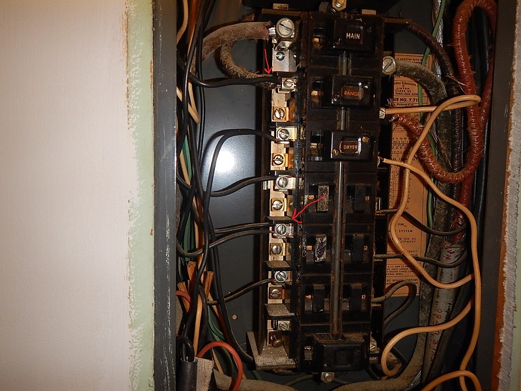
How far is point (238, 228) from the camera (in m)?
0.372
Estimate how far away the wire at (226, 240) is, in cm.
37.7
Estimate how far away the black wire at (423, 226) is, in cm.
38.9
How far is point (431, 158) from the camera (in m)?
0.365
